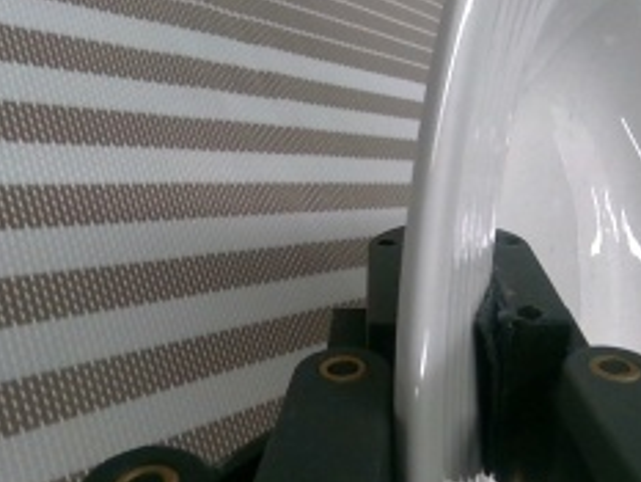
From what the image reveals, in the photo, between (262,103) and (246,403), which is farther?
(262,103)

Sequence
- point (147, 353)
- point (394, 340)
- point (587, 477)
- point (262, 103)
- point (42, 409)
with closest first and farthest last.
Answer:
point (587, 477)
point (394, 340)
point (42, 409)
point (147, 353)
point (262, 103)

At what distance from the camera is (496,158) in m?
0.086

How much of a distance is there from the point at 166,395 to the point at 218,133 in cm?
8.8

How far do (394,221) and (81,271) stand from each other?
13.2 cm

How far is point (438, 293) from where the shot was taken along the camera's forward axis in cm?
7.3

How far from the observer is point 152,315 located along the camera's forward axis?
16.0 centimetres

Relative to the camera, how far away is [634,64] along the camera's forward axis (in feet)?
0.554

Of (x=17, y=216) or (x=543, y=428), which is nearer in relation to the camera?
(x=543, y=428)

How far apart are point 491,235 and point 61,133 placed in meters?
0.123

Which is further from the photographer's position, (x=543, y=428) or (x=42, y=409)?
(x=42, y=409)

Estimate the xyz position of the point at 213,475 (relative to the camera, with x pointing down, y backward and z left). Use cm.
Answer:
(2.5, -6.4, 1.1)

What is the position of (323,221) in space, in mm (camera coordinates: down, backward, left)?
(-7, -218, -2)

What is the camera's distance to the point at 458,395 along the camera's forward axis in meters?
0.077

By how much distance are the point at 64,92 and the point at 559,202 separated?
143 millimetres

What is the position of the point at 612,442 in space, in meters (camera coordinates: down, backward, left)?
(0.021, -0.059, -0.031)

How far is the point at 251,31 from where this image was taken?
235 millimetres

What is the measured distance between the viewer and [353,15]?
29.5cm

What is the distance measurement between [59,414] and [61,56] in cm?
9.7

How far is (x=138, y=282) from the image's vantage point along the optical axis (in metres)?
0.161

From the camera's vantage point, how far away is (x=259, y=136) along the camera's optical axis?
214mm

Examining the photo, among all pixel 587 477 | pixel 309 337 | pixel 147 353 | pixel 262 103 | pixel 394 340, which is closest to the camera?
pixel 587 477
